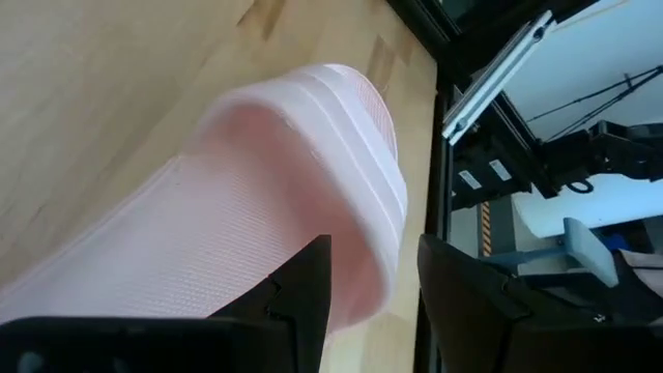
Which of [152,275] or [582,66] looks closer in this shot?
[152,275]

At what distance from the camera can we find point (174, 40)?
0.16 meters

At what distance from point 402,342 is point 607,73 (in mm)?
3405

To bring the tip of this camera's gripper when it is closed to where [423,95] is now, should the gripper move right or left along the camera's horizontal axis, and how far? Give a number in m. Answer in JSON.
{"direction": "right", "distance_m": 0.082}

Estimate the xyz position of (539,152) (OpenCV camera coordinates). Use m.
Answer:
(0.305, -0.055, 0.496)

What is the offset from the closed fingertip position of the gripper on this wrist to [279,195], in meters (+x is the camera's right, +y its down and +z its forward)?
(-0.036, -0.017, 0.050)

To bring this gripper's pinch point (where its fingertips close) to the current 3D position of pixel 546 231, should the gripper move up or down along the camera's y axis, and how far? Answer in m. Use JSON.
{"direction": "down", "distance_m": 0.330}

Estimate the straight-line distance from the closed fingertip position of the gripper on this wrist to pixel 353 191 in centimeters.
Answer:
3.8

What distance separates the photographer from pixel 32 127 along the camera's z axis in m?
0.11

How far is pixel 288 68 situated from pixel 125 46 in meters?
0.09

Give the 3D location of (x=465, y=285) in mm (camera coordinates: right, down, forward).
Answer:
(27, 20, 69)

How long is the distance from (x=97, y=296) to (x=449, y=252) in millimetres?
110

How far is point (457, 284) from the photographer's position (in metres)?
0.07

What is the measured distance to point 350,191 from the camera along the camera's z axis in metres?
0.14

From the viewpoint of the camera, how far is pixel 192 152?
0.15 metres

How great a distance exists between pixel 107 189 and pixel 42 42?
0.06 meters

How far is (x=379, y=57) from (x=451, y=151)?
11.8 cm

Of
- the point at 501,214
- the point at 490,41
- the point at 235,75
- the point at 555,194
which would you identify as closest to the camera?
the point at 235,75

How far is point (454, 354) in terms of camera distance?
0.247 ft

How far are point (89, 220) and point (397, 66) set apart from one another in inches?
11.33

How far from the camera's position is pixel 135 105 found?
136mm

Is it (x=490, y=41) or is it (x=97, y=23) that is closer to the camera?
(x=97, y=23)

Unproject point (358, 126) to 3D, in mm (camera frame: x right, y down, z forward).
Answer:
(11, -30, 157)

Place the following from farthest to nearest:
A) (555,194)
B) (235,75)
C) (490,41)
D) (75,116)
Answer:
(555,194) > (490,41) > (235,75) > (75,116)

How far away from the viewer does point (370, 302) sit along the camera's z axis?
14.8cm

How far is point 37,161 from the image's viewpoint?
108 millimetres

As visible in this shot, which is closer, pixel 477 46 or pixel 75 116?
pixel 75 116
